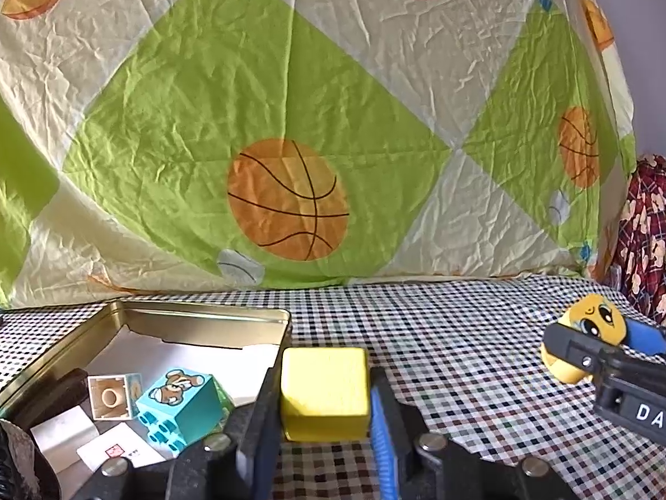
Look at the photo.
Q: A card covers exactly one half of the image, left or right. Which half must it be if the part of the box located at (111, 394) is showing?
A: Right
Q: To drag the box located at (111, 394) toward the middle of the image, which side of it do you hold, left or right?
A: Right
